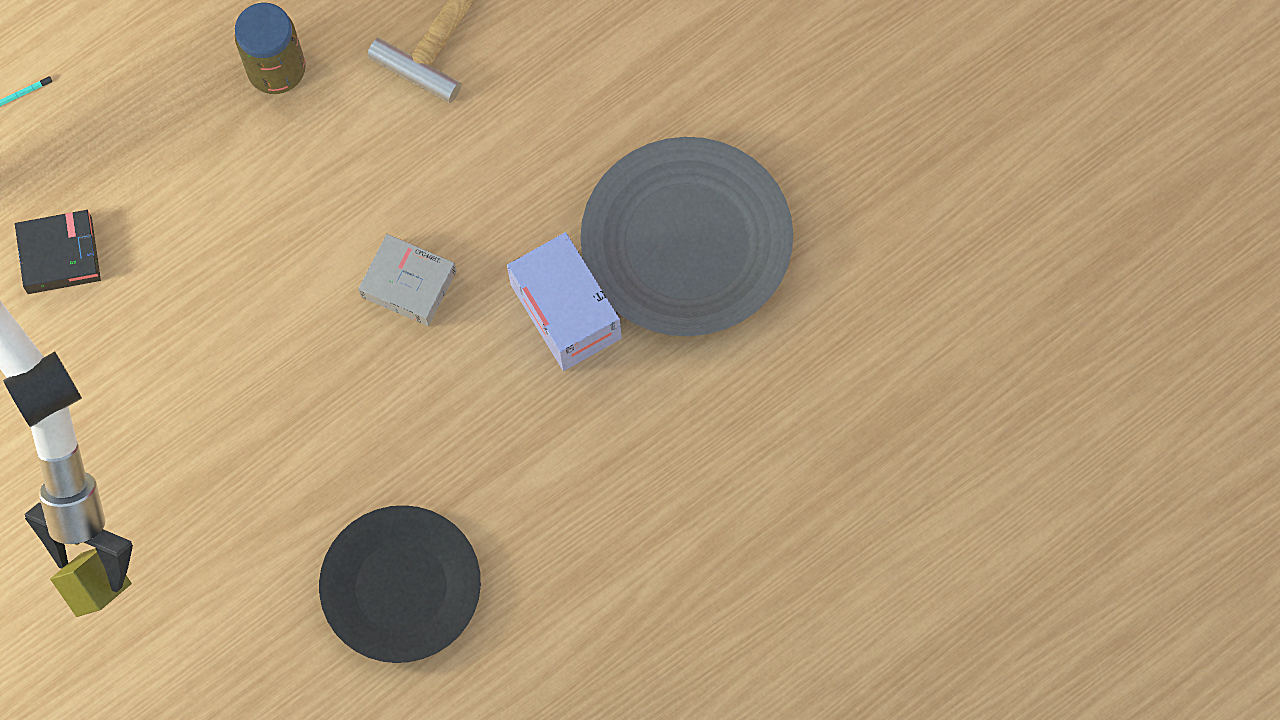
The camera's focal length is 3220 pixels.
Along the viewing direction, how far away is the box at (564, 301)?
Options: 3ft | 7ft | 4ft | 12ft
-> 12ft
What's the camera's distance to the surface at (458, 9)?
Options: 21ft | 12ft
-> 12ft
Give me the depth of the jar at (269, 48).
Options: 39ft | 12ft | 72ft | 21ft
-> 12ft
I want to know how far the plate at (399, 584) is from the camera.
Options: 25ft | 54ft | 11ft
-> 11ft
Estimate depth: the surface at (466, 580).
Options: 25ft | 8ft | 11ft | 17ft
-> 11ft
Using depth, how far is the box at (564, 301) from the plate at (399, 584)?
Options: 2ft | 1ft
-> 1ft
